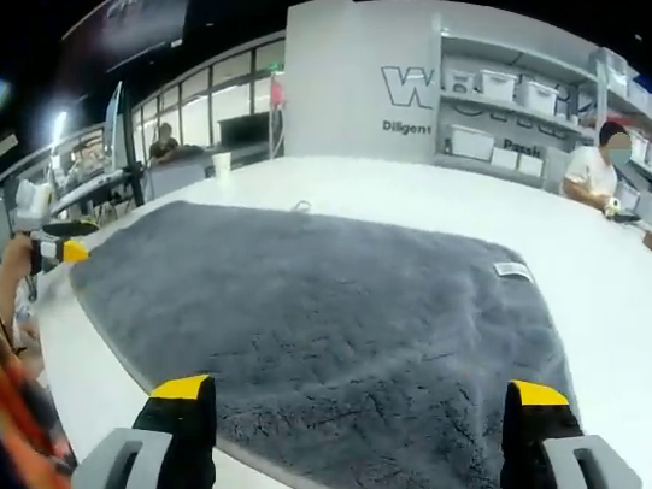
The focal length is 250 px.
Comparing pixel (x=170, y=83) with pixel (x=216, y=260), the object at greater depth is pixel (x=170, y=83).
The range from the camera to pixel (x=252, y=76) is 335.8 cm.
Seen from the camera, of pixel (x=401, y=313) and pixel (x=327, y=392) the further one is pixel (x=401, y=313).
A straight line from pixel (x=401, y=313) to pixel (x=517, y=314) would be 11.1 cm long.
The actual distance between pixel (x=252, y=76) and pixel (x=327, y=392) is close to 445.7 cm.
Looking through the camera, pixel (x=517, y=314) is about 17.5 cm away.
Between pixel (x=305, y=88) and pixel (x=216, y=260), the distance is 295.9 cm.
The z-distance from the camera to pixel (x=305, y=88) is 259.2 cm.
